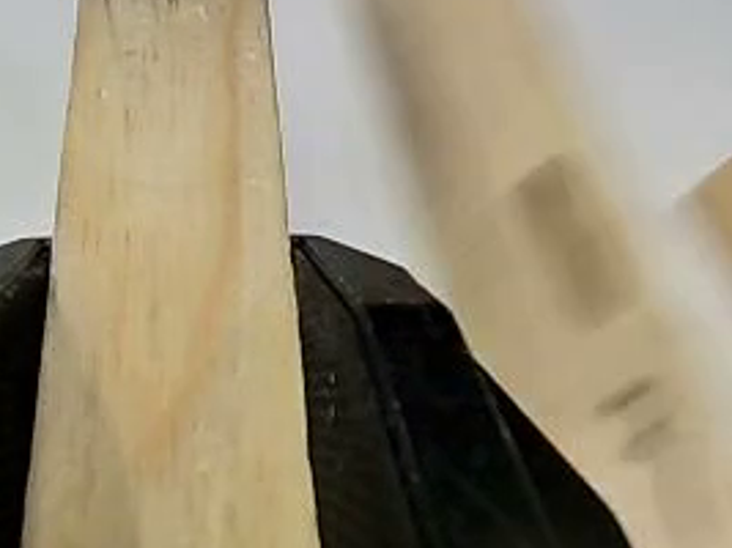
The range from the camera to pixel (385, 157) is 210 millimetres.
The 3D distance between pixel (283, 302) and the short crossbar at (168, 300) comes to 12 millimetres.
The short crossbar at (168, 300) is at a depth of 82 millimetres.
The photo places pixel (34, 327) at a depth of 80 millimetres.
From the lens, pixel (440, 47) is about 204 millimetres away.
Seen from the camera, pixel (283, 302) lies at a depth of 86 millimetres.
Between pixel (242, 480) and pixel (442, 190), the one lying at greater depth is pixel (442, 190).
